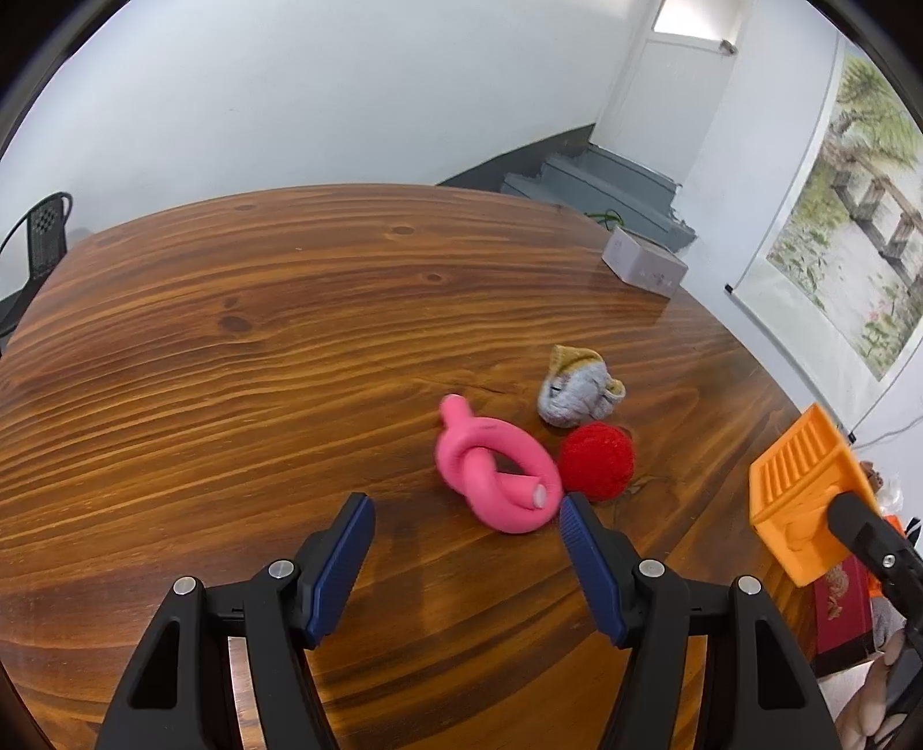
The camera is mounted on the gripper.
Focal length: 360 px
**Question:** If this photo were flipped top-to-bottom, on which side would the small grey box seen at 639,261 appear, left or right?
**Answer:** right

**Question:** If the small grey box seen at 639,261 must end up exactly halfway across the photo, which way does it travel, right or left?
**Answer:** left

